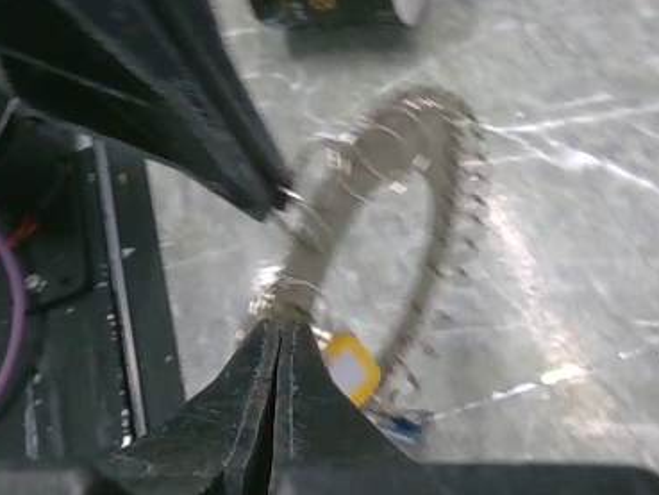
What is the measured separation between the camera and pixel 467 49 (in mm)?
459

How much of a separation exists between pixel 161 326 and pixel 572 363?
24.4cm

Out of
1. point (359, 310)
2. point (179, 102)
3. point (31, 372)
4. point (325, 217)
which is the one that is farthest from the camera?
point (31, 372)

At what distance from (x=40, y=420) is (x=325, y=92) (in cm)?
28.1

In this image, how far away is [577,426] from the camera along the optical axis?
35.1cm

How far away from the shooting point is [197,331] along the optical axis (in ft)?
1.411

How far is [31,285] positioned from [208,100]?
35.3 centimetres

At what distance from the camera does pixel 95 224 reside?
1.591 ft

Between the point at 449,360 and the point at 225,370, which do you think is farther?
the point at 449,360

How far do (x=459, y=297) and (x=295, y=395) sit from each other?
0.995ft

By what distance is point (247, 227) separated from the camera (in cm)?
45.0

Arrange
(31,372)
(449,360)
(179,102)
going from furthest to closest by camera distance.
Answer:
(31,372)
(449,360)
(179,102)

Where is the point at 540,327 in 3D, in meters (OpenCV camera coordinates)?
(0.112, 0.043, 0.376)

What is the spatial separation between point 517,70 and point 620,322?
0.171 m

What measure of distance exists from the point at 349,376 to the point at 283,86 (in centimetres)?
29.9

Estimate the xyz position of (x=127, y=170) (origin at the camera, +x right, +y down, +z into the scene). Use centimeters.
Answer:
(-14.5, -5.5, 50.0)

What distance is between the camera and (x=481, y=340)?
1.251ft

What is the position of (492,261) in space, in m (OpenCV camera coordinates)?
(0.091, 0.008, 0.397)

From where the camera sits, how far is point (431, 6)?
48.1cm

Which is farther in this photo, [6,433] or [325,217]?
[6,433]

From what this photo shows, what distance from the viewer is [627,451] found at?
34.1 cm

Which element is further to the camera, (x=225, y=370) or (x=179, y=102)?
(x=179, y=102)

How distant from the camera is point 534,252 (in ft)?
1.287
